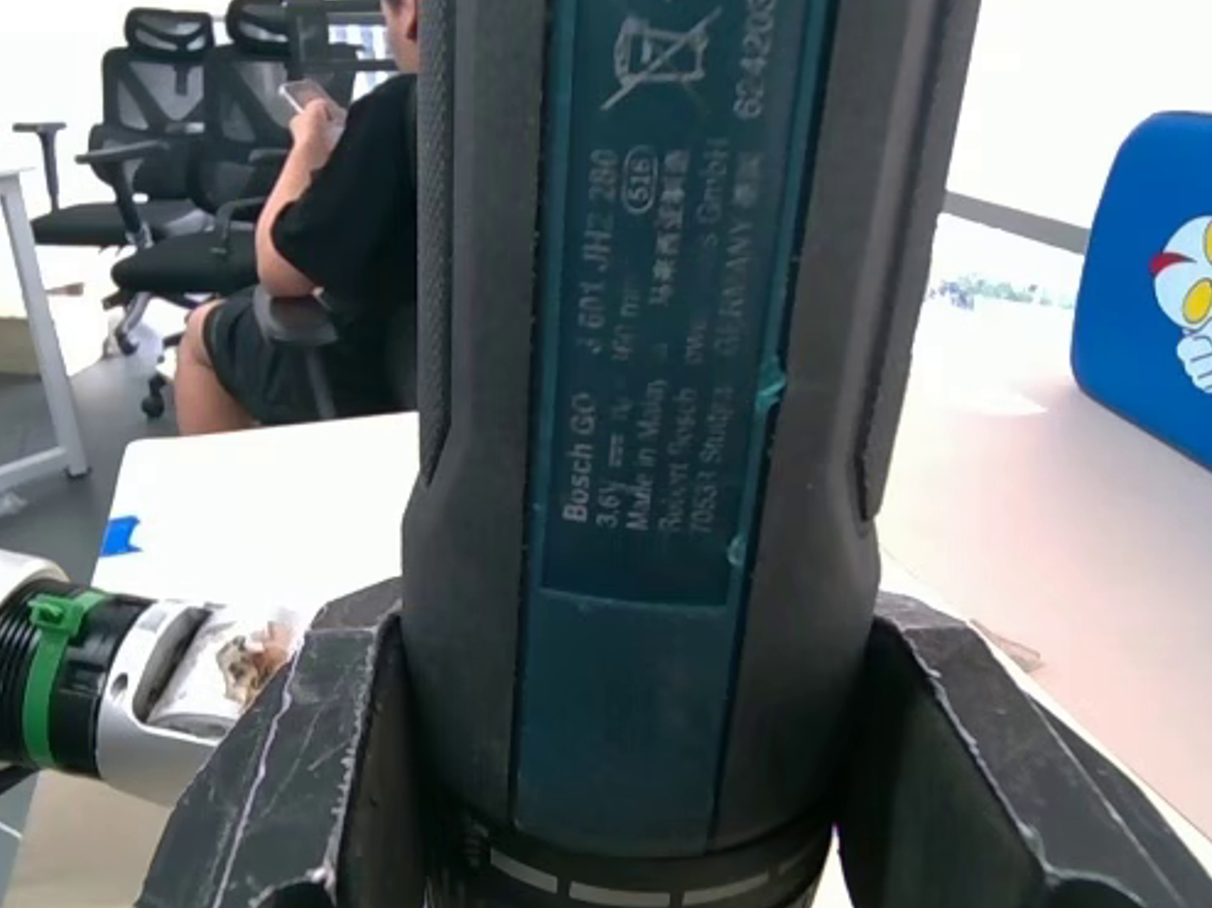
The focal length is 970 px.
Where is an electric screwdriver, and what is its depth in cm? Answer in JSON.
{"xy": [678, 244], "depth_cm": 5.7}
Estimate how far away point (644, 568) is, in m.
0.062
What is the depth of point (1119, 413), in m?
0.626
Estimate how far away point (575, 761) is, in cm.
6.8
